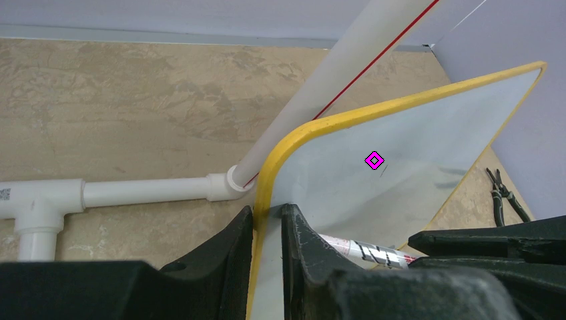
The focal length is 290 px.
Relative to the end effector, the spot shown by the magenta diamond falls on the right.
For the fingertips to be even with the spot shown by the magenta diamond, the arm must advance 4.1 centimeters.
